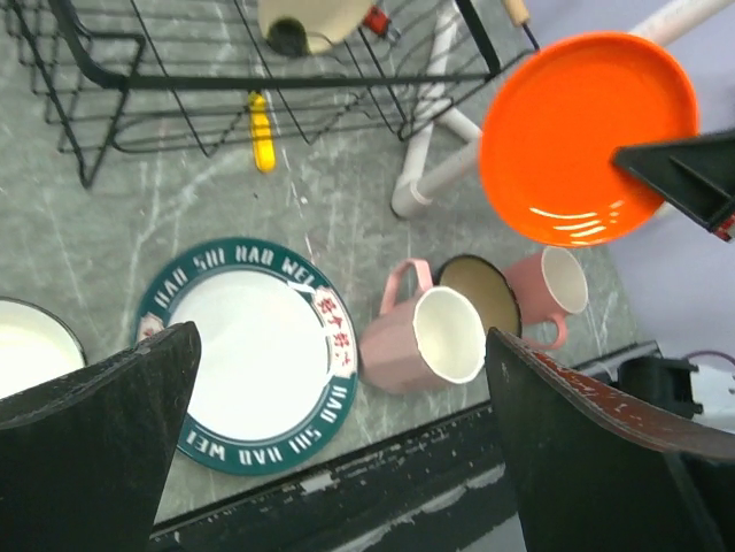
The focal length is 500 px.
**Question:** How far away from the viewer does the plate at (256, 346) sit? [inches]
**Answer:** 17.0 in

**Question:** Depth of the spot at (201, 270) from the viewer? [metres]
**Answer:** 0.419 m

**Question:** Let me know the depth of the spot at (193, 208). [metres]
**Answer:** 0.449 m

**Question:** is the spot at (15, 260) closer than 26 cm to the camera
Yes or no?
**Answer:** No

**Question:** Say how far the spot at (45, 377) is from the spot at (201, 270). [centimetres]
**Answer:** 13.9 cm

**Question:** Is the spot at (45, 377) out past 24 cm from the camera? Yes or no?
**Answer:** Yes

